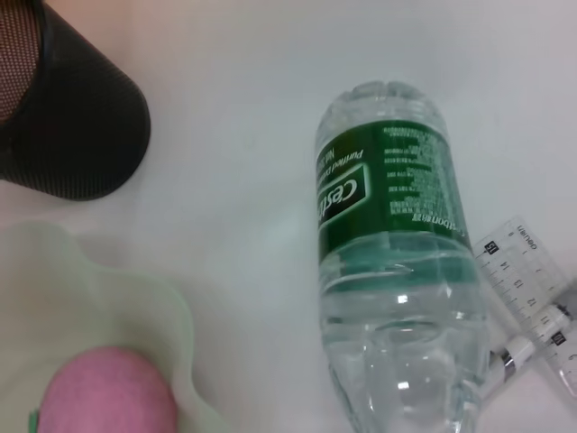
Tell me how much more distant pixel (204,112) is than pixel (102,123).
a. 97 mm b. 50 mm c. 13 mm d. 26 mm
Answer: b
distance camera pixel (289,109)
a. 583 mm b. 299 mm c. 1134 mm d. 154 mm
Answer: b
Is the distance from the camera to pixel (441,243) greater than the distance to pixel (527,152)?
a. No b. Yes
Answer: a
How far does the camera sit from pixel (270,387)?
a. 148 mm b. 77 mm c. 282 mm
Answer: c
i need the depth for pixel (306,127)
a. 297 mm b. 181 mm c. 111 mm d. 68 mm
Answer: a
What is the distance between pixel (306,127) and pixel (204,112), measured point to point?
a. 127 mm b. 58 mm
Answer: b
